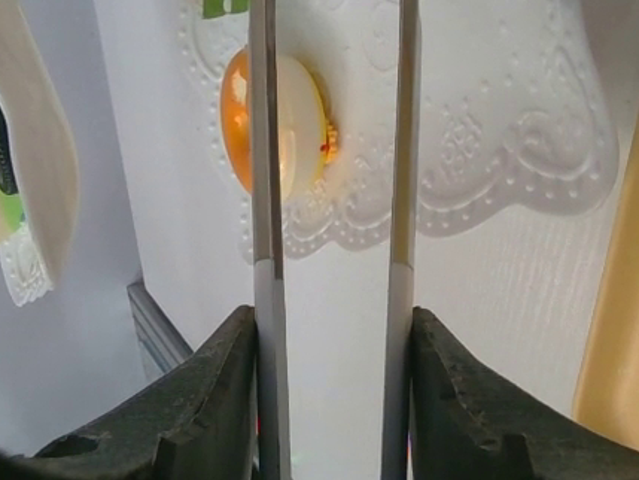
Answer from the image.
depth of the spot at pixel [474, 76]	20.1 centimetres
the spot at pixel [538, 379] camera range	21.9 centimetres
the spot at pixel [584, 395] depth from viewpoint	19.2 centimetres
